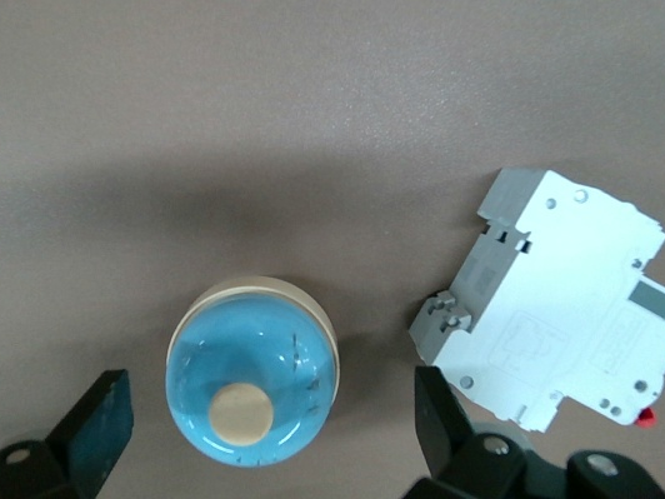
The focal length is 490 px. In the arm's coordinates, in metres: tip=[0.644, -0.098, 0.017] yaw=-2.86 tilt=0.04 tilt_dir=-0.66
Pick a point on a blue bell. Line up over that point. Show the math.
Blue bell: pixel (254, 389)
Going straight down, the gripper lands at: (272, 376)
Error right in the image ≈ -0.004 m
Error up in the image ≈ 0.003 m
Image right, in the arm's axes = (cos(yaw), sin(yaw)) = (cos(-2.86), sin(-2.86)) = (-0.961, -0.278)
Image up, in the arm's axes = (-sin(yaw), cos(yaw)) = (0.278, -0.961)
Move = error right × image right + error up × image up = -0.004 × (-0.961, -0.278) + 0.003 × (0.278, -0.961) = (0.005, -0.002) m
Target = tip + move = (0.644, -0.098) + (0.005, -0.002) = (0.649, -0.100) m
Distance to move = √(0.005² + (-0.002)²) = 0.005 m
Lined up before the move (within 0.02 m)? 0.005 < 0.02, so yes
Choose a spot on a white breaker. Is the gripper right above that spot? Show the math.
White breaker: pixel (558, 299)
Going straight down, the gripper lands at: (272, 376)
Error right in the image ≈ 0.089 m
Error up in the image ≈ 0.030 m
Image right, in the arm's axes = (cos(yaw), sin(yaw)) = (cos(-2.86), sin(-2.86)) = (-0.961, -0.278)
Image up, in the arm's axes = (-sin(yaw), cos(yaw)) = (0.278, -0.961)
Move = error right × image right + error up × image up = 0.089 × (-0.961, -0.278) + 0.030 × (0.278, -0.961) = (-0.077, -0.054) m
Target = tip + move = (0.644, -0.098) + (-0.077, -0.054) = (0.567, -0.152) m
Distance to move = √((-0.077)² + (-0.054)²) = 0.094 m
Lined up (within 0.02 m)? 0.094 ≥ 0.02, so no
